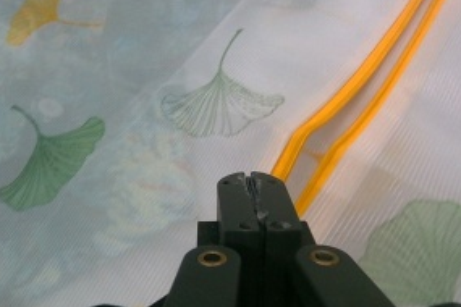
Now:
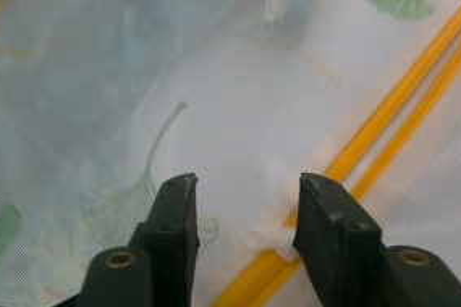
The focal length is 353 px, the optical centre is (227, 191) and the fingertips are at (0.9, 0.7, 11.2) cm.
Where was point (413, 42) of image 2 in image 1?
out of view
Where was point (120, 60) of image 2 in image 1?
[174, 23]
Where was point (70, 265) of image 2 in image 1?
[158, 160]
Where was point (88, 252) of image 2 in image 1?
[174, 152]
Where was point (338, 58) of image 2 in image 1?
[349, 6]
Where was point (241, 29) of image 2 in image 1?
out of view
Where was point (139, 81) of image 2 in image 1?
[194, 34]
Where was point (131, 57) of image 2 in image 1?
[184, 20]
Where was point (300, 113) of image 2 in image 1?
[327, 40]
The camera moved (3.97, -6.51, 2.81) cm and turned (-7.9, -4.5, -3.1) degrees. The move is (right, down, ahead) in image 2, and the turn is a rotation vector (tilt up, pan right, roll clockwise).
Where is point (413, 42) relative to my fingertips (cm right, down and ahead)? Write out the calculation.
Same point in image 1: out of view, so can't triangulate
Depth by eye ≈ 13.3 cm
Right of the camera = (x − centre x) × depth ÷ focal length = (413 − 227) × 13.3 ÷ 353 = 7.0 cm
Down from the camera = (y − centre y) × depth ÷ focal length = (42 − 191) × 13.3 ÷ 353 = -5.6 cm
From the fingertips = (right, down, depth) − fingertips = (7.0, -5.6, 13.3) − (0.9, 0.7, 11.2) = (6.1, -6.3, 2.1) cm
Between the fingers? no
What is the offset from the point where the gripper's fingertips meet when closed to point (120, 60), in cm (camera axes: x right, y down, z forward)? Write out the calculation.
Same point in image 1: (174, 23)
Lens distortion: small
Without the rotation = (174, 23) rotated by (7.9, 4.5, 3.1) degrees = (210, -42)
Shift in y = -42 − 60 = -102 px
Pixels from centre = -42 − 191 = -233 px
Depth = (focal length × move down − pixels from centre × move ahead) ÷ shift = (353 × (-6.51) − (-233) × 2.81) ÷ (-102) = (-2298.03 − (-654.73)) ÷ (-102) = -1643.3 ÷ (-102) = 16.1 cm
Right of the camera = (x − centre x) × depth ÷ focal length = (120 − 227) × 16.1 ÷ 353 = -4.9 cm
Down from the camera = (y − centre y) × depth ÷ focal length = (60 − 191) × 16.1 ÷ 353 = -6.0 cm
From the fingertips = (right, down, depth) − fingertips = (-4.9, -6.0, 16.1) − (0.9, 0.7, 11.2) = (-5.8, -6.7, 4.9) cm
Between the fingers? no
